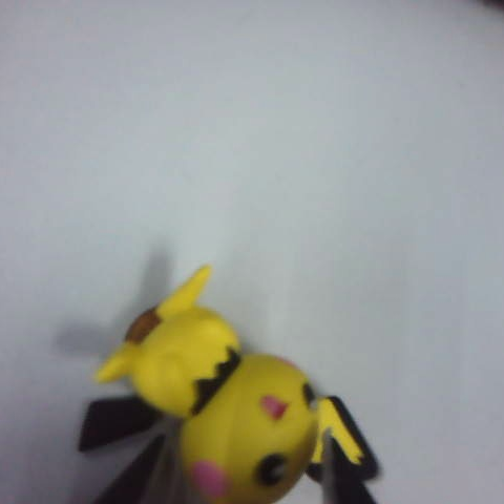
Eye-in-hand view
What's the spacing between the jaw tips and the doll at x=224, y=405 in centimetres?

1 centimetre.

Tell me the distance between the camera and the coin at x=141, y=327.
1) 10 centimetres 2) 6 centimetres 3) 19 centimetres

1

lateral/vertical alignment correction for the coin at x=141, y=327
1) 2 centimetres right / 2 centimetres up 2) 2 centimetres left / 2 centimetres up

2

